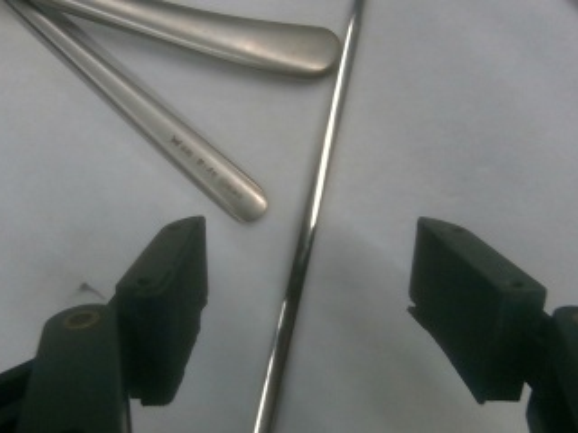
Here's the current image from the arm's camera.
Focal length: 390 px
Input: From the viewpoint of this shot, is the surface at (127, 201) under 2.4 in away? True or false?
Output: False.
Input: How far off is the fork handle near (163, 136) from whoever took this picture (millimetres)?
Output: 129 mm.
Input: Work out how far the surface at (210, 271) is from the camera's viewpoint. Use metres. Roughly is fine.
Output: 0.13 m.
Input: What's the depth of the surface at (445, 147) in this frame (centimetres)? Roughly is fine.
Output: 14 cm.
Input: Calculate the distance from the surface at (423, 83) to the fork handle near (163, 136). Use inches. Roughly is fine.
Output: 4 in.
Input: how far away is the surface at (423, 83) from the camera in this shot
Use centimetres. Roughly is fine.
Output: 14 cm.
